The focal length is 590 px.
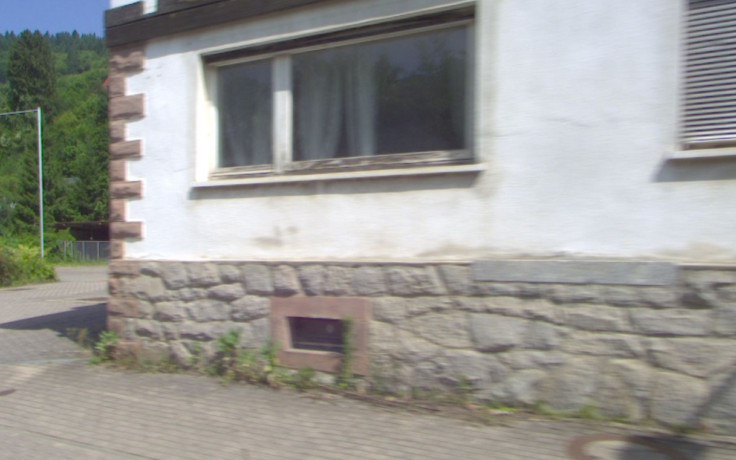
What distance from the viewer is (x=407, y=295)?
5.37 meters

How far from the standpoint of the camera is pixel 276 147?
6.14 m

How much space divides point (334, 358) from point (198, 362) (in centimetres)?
163

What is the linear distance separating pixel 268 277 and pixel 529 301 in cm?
250

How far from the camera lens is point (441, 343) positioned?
5.23m

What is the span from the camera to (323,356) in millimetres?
5646

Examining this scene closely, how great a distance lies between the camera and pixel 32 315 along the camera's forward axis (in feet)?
37.8

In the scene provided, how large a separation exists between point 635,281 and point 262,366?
3.44m

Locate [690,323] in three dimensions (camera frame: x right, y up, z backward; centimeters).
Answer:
(232, -66, -452)

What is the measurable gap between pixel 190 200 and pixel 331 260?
71.0 inches

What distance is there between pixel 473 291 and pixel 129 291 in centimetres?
393

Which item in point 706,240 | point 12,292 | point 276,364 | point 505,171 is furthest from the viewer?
point 12,292

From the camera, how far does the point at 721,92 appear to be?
15.4 ft

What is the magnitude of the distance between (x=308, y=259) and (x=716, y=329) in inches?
133

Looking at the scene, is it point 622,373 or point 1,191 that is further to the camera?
point 1,191

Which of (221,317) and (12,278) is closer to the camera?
(221,317)

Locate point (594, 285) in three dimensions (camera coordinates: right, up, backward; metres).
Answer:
(1.74, -0.42, -4.78)

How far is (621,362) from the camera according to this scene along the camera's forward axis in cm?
467

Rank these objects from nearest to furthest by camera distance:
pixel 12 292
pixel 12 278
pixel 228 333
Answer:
pixel 228 333, pixel 12 292, pixel 12 278

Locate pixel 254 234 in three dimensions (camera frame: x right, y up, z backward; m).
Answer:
(-1.18, -0.05, -6.08)

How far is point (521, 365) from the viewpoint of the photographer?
492 cm

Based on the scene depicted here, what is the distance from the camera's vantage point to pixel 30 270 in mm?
22269
